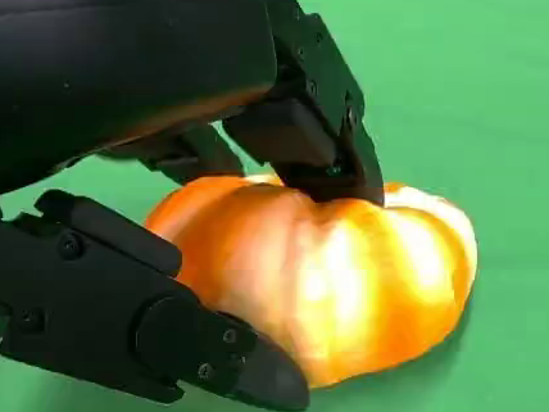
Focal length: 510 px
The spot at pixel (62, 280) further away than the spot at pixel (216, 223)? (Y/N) N
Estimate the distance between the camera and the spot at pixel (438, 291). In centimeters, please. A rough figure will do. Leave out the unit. 14
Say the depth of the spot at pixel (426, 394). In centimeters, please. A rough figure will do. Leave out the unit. 15
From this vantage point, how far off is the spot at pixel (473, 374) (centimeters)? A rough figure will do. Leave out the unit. 15
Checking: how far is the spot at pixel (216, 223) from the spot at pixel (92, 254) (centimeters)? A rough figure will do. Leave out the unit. 5
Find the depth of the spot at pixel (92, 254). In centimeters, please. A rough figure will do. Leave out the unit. 8
